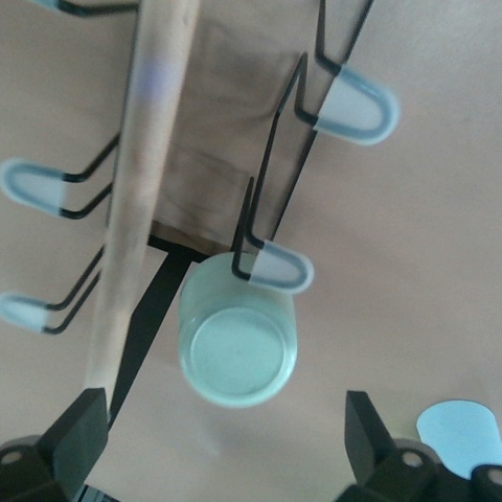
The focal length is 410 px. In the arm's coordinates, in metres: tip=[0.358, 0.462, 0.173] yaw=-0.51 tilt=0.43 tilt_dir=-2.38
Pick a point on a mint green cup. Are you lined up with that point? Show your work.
Mint green cup: pixel (236, 345)
Spot straight below the gripper: (245, 332)
Offset right in the picture ≈ -0.004 m
Offset up in the picture ≈ -0.008 m
Picture right, in the arm's axes = (cos(yaw), sin(yaw)) = (cos(-0.51), sin(-0.51)) = (0.873, -0.488)
Picture up, in the arm's axes = (-sin(yaw), cos(yaw)) = (0.488, 0.873)
Move = offset right × picture right + offset up × picture up = -0.004 × (0.873, -0.488) + (-0.008) × (0.488, 0.873) = (-0.007, -0.005) m
Goal = tip + move = (0.358, 0.462) + (-0.007, -0.005) = (0.351, 0.457) m
Length of the move = √((-0.007)² + (-0.005)²) = 0.009 m
Lined up (within 0.02 m)? 0.009 < 0.02, so yes
